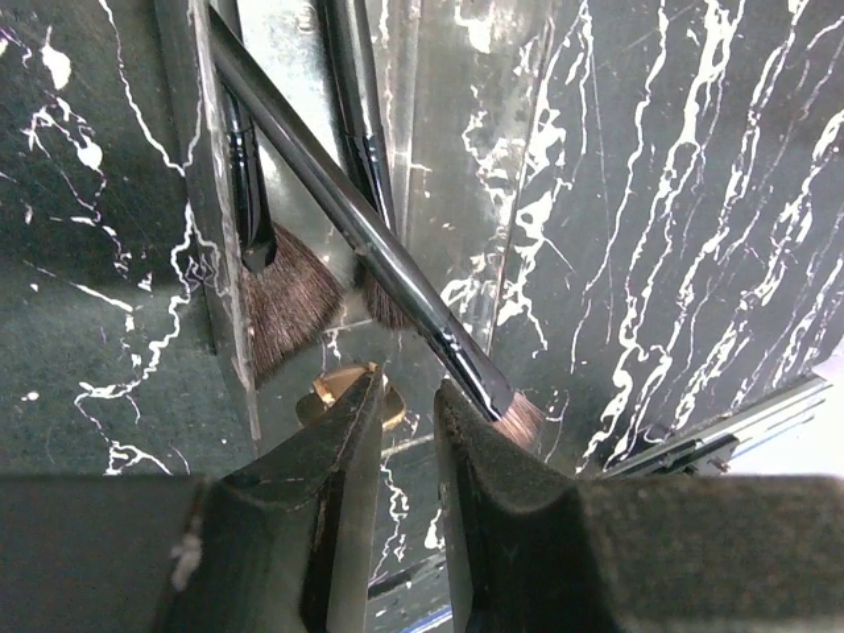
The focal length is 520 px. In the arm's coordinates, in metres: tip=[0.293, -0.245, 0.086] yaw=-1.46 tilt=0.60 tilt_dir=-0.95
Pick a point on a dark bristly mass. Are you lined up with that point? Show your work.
Dark bristly mass: at (294, 297)
Going straight down, the gripper lands at: (320, 287)
Gap right in the image ~ -0.010 m
Gap up in the image ~ 0.000 m
Image right, in the arm's axes = (cos(yaw), sin(yaw)) = (cos(-1.46), sin(-1.46)) = (0.111, -0.994)
Image up, in the arm's axes = (-sin(yaw), cos(yaw)) = (0.994, 0.111)
Move = gap right * image right + gap up * image up = -0.010 * (0.111, -0.994) + 0.000 * (0.994, 0.111) = (-0.001, 0.010) m
New position = tip + move = (0.293, -0.245) + (-0.001, 0.010) = (0.292, -0.235) m
Distance to move = sqrt((-0.001)**2 + 0.010**2) = 0.010 m
Lined up (within 0.02 m)? 0.010 < 0.02, so yes
